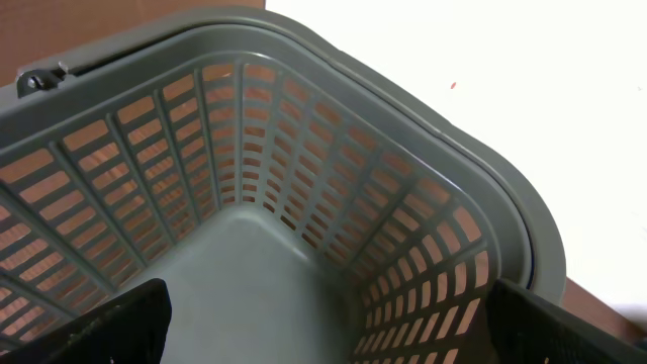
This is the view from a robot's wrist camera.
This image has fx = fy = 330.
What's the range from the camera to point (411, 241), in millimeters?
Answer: 250 millimeters from the camera.
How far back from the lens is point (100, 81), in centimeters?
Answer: Depth: 17.5 centimeters.
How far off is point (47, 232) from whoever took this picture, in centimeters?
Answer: Estimated at 21.3 centimeters.
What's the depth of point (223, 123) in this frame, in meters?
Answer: Its depth is about 0.285 meters.
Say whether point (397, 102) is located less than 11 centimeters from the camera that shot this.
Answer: no
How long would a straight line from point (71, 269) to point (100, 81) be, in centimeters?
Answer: Estimated: 16.0 centimeters.
